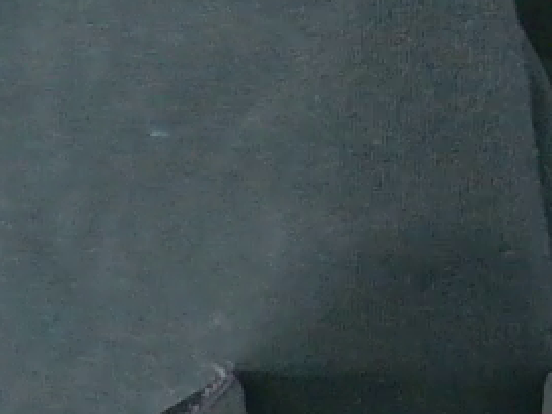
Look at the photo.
From the lens, the point at (1, 388) is about 18 cm away.
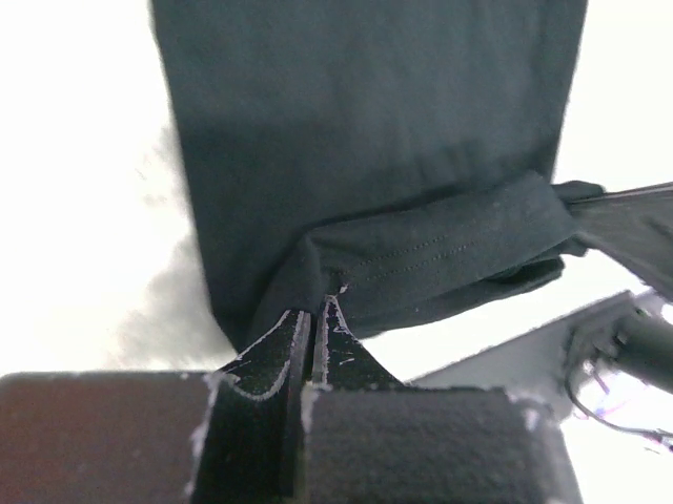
From the lens, the point at (488, 359) is about 29 cm away.
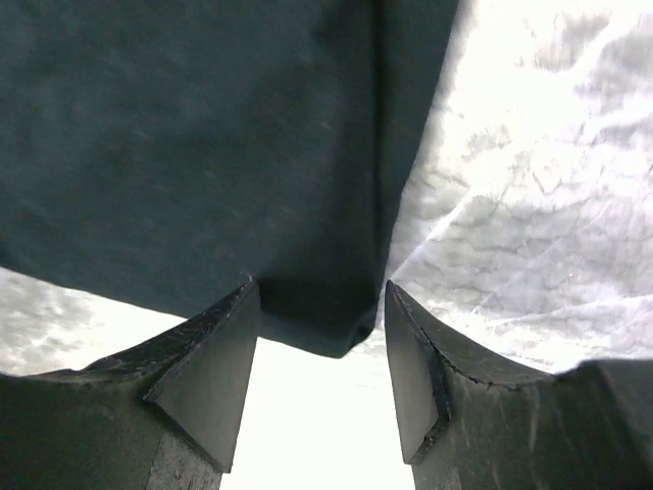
From the lens, the point at (525, 241) is about 14 cm away.
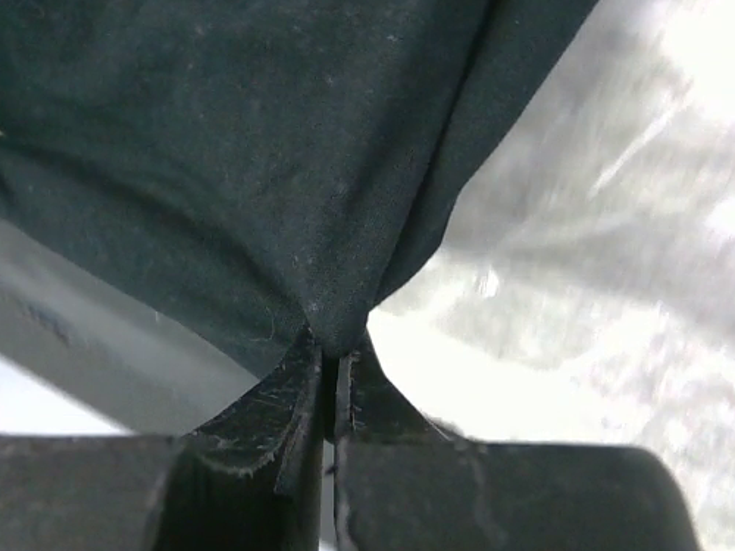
From the lens, the point at (359, 450) is about 3 cm away.
